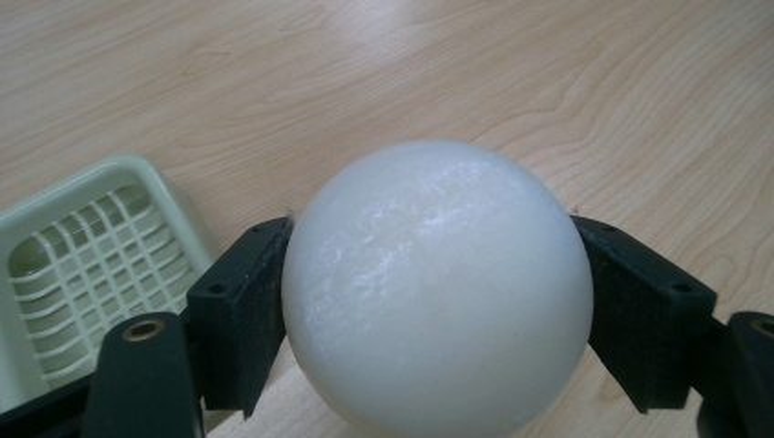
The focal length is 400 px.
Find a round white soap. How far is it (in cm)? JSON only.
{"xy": [439, 298], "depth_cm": 6.8}
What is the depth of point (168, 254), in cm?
17.6
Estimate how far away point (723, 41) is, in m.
0.259
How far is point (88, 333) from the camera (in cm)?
16.2
